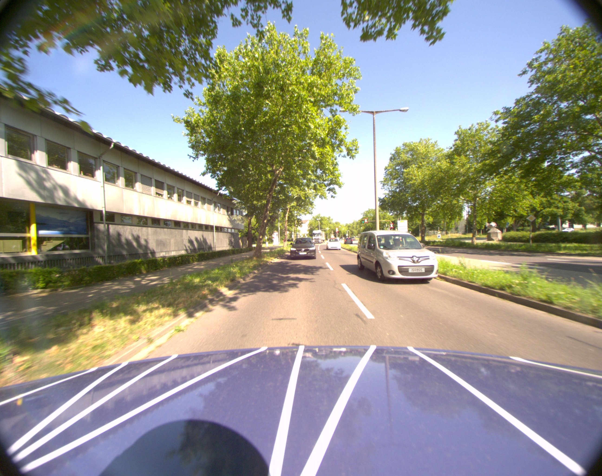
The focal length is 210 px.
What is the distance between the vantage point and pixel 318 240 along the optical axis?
2447 inches

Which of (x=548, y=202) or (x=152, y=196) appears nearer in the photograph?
(x=152, y=196)

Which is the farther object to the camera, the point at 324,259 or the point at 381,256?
the point at 324,259

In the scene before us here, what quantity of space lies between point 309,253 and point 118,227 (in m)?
14.3

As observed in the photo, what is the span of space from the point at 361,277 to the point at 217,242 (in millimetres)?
26870

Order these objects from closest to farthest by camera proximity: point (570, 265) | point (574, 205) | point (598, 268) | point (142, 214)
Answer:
point (598, 268) < point (570, 265) < point (142, 214) < point (574, 205)

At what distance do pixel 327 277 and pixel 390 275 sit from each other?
2459 millimetres

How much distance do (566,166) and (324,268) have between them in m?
20.3

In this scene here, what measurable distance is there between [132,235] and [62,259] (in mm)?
4875

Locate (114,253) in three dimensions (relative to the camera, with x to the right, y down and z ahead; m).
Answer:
(-13.49, 0.93, 15.18)

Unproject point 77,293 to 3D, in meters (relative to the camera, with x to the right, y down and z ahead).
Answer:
(-8.35, 1.98, 7.85)

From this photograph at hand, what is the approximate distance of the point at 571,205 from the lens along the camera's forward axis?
106 feet

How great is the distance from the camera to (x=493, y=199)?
25102 mm

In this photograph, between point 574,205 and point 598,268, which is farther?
point 574,205

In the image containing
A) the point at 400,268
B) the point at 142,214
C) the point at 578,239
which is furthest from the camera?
the point at 578,239

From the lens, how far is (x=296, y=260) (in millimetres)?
15698

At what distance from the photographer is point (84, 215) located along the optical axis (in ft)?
44.8

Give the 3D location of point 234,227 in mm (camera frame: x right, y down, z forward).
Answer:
(-11522, -2209, 36219)

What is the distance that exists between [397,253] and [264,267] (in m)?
6.99

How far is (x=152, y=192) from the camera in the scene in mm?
18320

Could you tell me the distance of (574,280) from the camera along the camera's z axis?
6.95 meters

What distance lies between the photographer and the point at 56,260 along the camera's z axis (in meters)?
11.8

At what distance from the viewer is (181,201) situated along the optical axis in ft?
74.8
